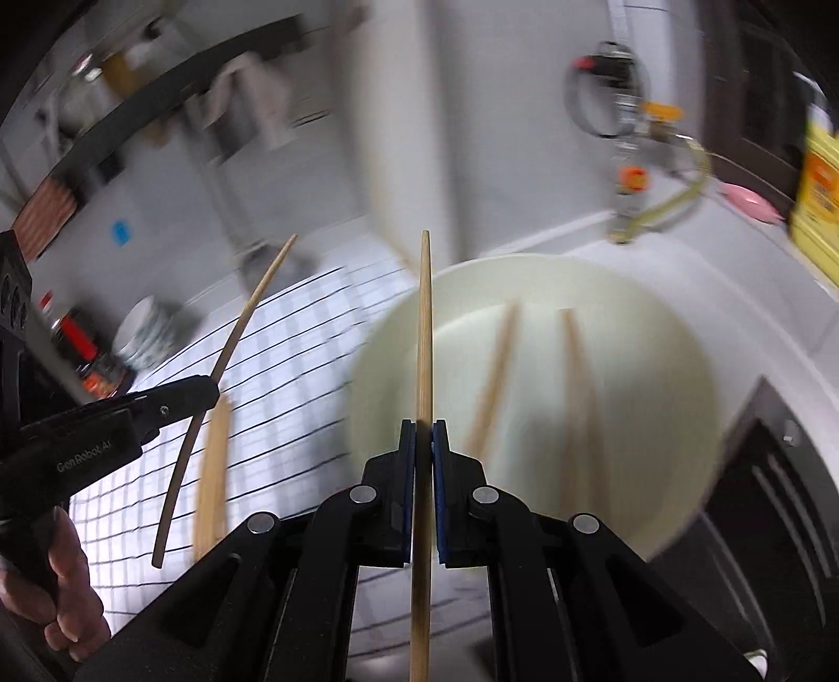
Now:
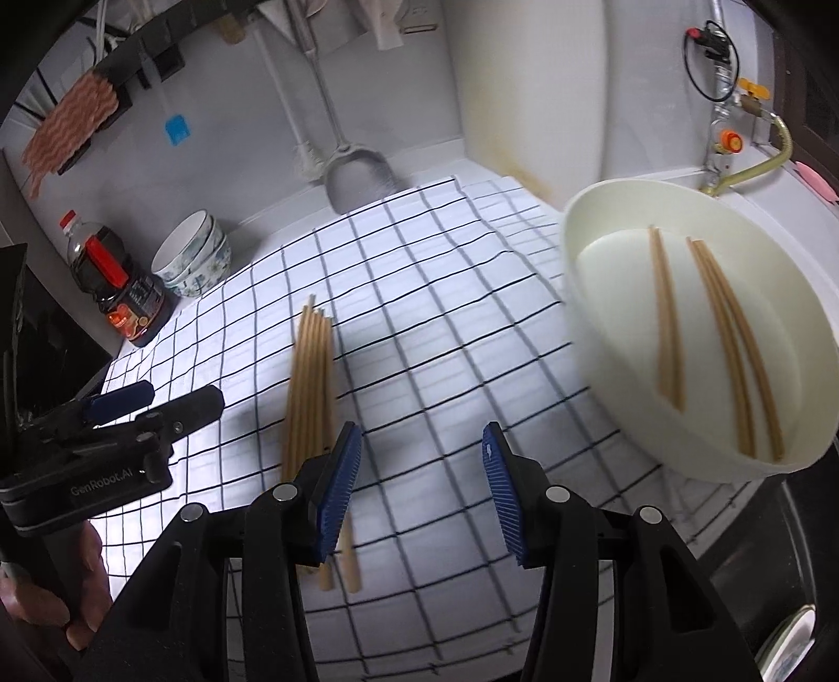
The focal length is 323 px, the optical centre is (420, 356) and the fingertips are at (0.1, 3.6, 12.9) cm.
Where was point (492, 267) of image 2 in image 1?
[349, 360]
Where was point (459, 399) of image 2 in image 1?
[305, 474]
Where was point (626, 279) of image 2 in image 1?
[460, 369]
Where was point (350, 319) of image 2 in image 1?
[246, 403]
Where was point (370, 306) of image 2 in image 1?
[261, 393]
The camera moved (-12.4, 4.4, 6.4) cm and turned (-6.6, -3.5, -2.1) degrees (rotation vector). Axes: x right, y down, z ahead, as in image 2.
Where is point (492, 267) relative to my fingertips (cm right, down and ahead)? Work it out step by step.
Same point in image 1: (349, 360)
Lens distortion: small
With the camera's turn undone = (349, 360) rotated by (6.6, 3.5, 2.1) degrees = (370, 321)
Disparity in x = 370 - 492 = -122 px
Pixels from centre = 370 - 420 = -50 px
Depth = (focal length * move right - pixels from centre * move ahead) / disparity = (323 * (-12.4) - (-50) * 6.4) / (-122) = (-4005.2 - (-320)) / (-122) = -3685.2 / (-122) = 30.2 cm
Right of the camera: about 7.0 cm
Down from the camera: about -8.7 cm
From the fingertips = (right, down, depth) - fingertips = (7.0, -8.7, 30.2) - (0.1, 3.6, 12.9) = (6.9, -12.3, 17.3) cm
If I closed now, would that point be between the fingertips? no
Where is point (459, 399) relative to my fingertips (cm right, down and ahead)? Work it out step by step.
Same point in image 1: (305, 474)
Lens distortion: too large to triangulate
Depth by eye: about 23.2 cm
Right of the camera = (x - centre x) * depth / focal length = (459 - 420) * 23.2 / 323 = 2.8 cm
Down from the camera = (y - centre y) * depth / focal length = (399 - 356) * 23.2 / 323 = 3.1 cm
From the fingertips = (right, down, depth) - fingertips = (2.8, 3.1, 23.2) - (0.1, 3.6, 12.9) = (2.7, -0.5, 10.3) cm
If I closed now, would that point be between the fingertips? no
